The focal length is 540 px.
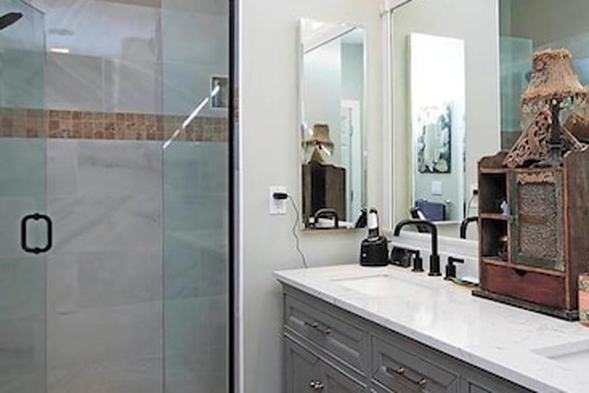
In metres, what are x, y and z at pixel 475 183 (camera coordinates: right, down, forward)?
(0.76, -0.05, 2.18)

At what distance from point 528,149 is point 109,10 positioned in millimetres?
2521

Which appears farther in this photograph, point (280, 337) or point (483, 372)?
point (280, 337)

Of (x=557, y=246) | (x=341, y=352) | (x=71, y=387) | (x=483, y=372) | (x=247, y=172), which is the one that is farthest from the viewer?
(x=71, y=387)

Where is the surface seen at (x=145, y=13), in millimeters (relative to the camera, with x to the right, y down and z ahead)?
(-857, -1073, 3254)

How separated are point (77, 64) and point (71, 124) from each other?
33 centimetres

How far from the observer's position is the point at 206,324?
258 cm

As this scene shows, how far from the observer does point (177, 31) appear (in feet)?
8.14

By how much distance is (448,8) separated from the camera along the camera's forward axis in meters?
2.34

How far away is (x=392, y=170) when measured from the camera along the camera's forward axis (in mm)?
2714

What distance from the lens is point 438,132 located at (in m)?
2.42

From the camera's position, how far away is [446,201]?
2.36 metres

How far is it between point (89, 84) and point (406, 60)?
5.83 ft

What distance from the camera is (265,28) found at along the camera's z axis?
2521 millimetres

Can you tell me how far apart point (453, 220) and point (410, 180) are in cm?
37

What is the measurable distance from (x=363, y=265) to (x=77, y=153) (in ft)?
5.67

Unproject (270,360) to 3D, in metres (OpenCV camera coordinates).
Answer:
(-0.10, 0.76, 2.54)

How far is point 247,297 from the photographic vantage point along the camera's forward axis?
250 cm

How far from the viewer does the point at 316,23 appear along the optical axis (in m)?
2.59

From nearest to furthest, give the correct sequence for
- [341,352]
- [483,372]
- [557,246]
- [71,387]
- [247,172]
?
[483,372] → [557,246] → [341,352] → [247,172] → [71,387]

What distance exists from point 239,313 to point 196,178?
0.65m

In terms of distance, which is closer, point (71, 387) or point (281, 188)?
point (281, 188)

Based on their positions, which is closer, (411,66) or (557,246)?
(557,246)
